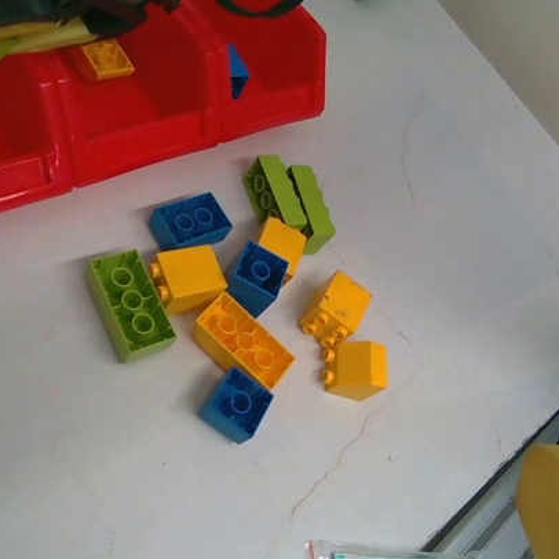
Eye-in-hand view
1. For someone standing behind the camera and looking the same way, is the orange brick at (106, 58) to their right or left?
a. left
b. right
a
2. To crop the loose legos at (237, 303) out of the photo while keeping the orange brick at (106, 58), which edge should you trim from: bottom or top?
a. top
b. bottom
b
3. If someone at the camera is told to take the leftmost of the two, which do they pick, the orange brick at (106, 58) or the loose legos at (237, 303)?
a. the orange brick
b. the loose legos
a
